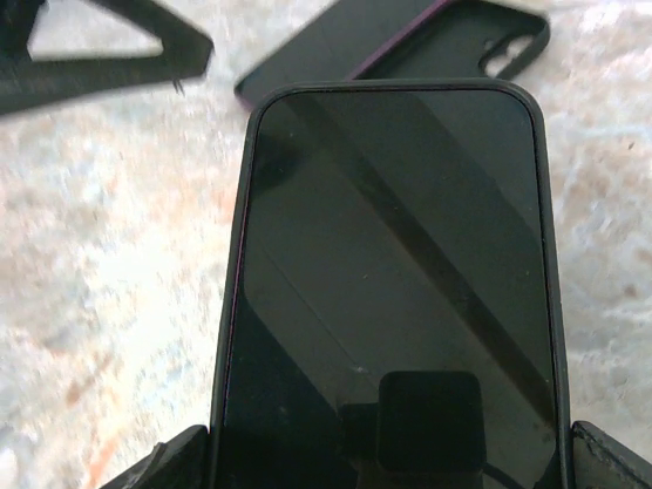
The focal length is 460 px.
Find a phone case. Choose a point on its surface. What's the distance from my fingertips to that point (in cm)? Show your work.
Where the fingertips would meet: pixel (389, 449), depth ~ 9.5 cm
Phone case: pixel (360, 40), depth ~ 28.0 cm
Forward = object depth - fingertip depth = 28.0 - 9.5 = 18.5 cm
Right of the fingertips ~ -1.4 cm
Down from the fingertips ~ -18.3 cm
Total distance = sqrt(forward**2 + right**2 + down**2) = sqrt(18.5**2 + (-1.4)**2 + (-18.3)**2) = 26.1 cm
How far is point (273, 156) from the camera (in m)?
0.112
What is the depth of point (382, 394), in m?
0.094
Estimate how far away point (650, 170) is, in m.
0.201
